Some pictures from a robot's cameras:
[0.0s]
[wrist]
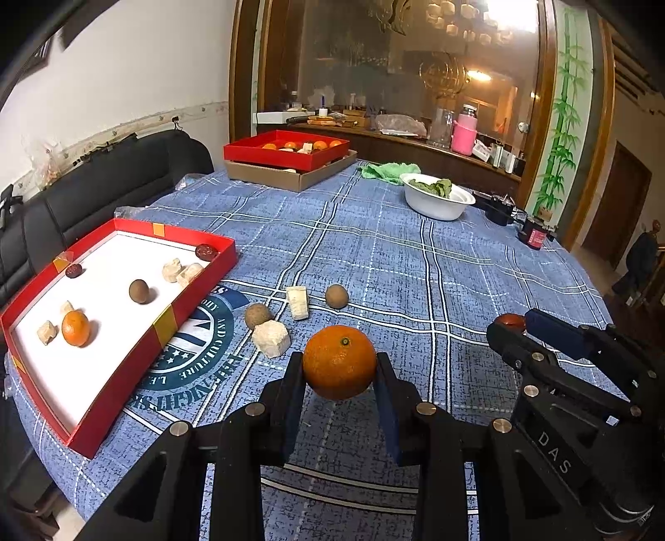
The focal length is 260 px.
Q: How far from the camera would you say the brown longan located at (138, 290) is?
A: 19.4 centimetres
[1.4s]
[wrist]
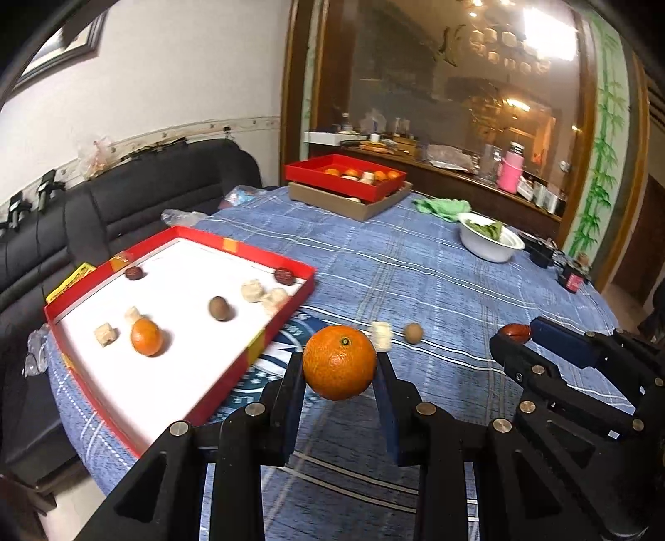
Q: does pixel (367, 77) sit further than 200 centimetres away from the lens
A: nope
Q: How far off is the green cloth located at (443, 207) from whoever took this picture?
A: 58.9 centimetres
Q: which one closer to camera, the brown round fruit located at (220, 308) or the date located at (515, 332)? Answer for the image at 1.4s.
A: the date
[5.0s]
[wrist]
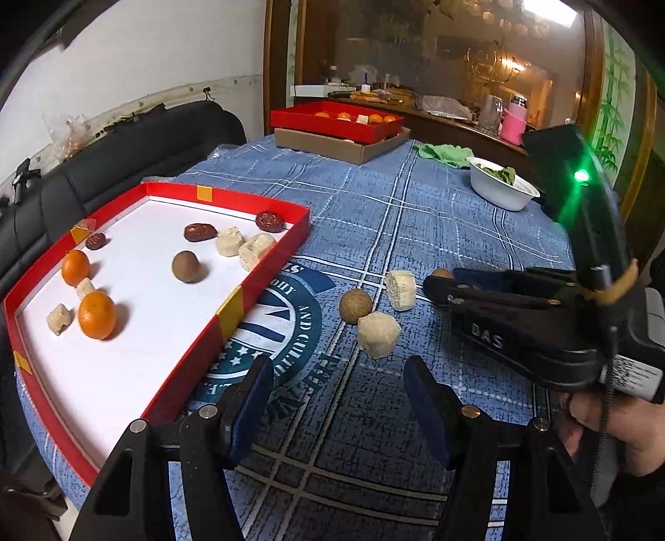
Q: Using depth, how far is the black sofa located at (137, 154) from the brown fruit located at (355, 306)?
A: 118.9 centimetres
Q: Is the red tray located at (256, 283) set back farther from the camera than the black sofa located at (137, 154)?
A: nope
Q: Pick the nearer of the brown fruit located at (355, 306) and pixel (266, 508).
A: pixel (266, 508)
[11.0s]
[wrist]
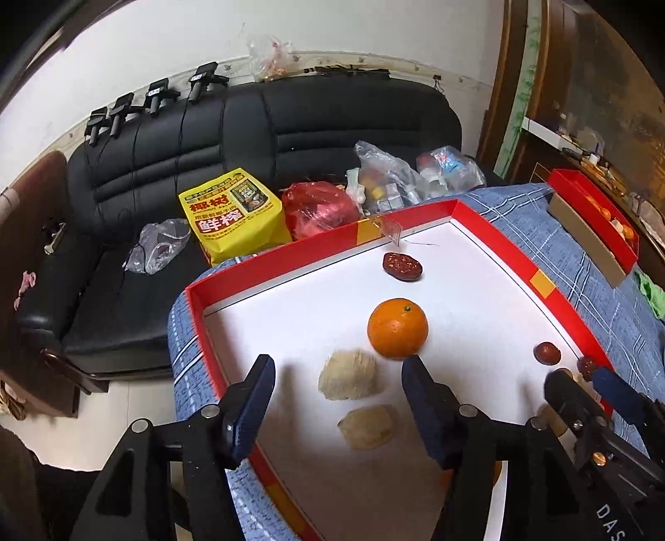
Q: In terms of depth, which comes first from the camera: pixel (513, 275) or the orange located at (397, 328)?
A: the orange located at (397, 328)
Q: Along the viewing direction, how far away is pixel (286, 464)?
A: 10.6 centimetres
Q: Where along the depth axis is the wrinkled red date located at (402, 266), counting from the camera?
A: 18.1 centimetres
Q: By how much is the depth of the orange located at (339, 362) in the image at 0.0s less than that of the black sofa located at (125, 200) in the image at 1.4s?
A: 67.7 centimetres
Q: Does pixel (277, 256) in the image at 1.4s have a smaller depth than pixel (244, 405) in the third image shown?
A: nope
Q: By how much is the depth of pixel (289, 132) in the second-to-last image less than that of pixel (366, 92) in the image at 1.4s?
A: 61.2 centimetres
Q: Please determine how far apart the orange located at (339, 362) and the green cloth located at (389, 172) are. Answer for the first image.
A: 59.0 centimetres
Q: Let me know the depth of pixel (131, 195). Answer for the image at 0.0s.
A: 83.2 centimetres
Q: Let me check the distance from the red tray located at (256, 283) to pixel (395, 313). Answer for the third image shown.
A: 10.1 centimetres
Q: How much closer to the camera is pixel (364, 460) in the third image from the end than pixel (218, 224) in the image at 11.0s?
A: 43.3 centimetres
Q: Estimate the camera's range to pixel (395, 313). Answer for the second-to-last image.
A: 18.4 centimetres
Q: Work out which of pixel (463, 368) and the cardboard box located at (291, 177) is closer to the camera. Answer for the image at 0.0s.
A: pixel (463, 368)
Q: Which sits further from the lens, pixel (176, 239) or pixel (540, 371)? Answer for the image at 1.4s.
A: pixel (176, 239)
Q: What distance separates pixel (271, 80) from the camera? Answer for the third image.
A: 100.0 centimetres
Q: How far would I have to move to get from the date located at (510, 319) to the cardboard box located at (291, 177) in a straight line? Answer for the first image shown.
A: 44.3 centimetres
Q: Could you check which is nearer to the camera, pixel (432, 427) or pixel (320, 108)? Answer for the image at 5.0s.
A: pixel (432, 427)
